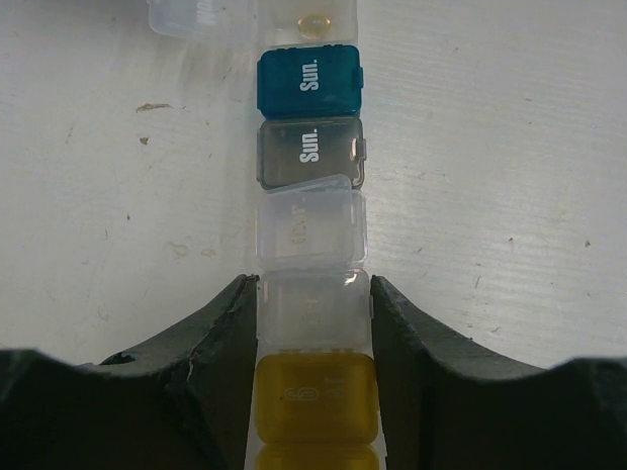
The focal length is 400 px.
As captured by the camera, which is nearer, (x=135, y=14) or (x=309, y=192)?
(x=309, y=192)

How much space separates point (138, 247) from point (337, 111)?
0.10 meters

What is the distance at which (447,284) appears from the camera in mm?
155

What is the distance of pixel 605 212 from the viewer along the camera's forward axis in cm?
15.4

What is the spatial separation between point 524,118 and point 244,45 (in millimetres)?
126

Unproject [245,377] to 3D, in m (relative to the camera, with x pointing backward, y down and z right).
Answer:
(-0.115, 0.041, -0.020)

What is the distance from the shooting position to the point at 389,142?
16.7cm

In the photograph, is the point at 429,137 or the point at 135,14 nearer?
the point at 429,137

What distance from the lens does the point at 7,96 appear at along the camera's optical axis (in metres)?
0.19

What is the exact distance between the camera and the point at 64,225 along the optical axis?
175 mm

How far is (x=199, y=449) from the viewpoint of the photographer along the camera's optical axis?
74 mm

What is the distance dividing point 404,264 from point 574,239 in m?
0.07

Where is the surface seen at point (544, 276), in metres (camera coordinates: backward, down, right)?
(-0.152, 0.016, 0.090)

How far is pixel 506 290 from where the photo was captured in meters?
0.15

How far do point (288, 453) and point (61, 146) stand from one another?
0.17m

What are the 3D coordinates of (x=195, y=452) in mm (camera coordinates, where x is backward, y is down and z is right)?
(-73, 40, -22)

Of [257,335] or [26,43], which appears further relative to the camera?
[26,43]

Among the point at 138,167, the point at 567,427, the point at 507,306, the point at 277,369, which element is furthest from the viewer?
the point at 138,167

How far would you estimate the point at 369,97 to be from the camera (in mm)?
171

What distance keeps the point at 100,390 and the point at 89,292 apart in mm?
143

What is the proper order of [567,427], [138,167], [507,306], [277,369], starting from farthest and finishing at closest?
[138,167] > [507,306] > [277,369] > [567,427]

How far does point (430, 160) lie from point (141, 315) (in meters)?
0.14

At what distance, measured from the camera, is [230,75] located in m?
0.18
